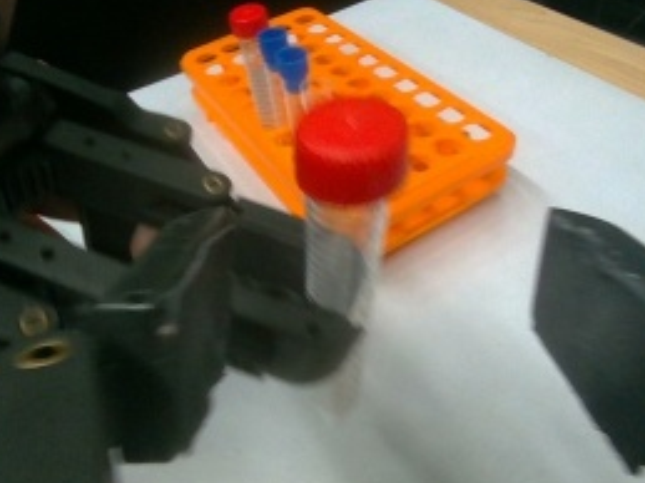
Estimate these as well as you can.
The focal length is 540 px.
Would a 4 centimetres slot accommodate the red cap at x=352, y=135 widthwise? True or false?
true

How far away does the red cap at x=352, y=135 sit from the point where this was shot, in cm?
approximately 9.4 centimetres

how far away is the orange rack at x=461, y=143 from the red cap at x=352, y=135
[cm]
approximately 22.8 centimetres

